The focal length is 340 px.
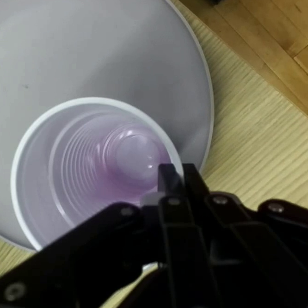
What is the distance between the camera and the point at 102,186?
0.774 ft

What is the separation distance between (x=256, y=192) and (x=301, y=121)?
0.228ft

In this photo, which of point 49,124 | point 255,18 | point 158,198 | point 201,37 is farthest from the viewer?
point 255,18

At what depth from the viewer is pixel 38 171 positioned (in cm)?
18.1

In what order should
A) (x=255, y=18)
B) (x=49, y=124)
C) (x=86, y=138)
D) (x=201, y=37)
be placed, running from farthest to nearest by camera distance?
(x=255, y=18) > (x=201, y=37) > (x=86, y=138) > (x=49, y=124)

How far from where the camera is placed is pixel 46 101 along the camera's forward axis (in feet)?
1.011

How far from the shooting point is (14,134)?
0.313m

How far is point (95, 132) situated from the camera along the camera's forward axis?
22.0 centimetres

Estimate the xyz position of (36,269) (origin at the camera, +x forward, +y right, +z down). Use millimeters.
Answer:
(89, -32, 32)

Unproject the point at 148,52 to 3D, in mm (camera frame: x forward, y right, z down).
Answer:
(296, -5, -89)

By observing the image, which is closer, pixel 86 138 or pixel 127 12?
pixel 86 138

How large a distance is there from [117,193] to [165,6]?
0.163 metres

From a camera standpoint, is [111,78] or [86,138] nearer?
[86,138]

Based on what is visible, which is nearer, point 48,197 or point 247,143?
point 48,197

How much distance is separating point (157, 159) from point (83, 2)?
0.156 metres

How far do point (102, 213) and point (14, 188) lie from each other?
7.1 centimetres

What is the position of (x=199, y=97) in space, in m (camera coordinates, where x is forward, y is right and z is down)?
(0.296, 0.038, -0.048)

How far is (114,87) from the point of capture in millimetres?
303

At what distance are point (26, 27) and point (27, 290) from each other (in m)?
0.277

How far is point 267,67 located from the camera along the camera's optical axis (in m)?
0.991

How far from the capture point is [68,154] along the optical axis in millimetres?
204

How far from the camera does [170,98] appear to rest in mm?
299

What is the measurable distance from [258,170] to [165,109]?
0.095m
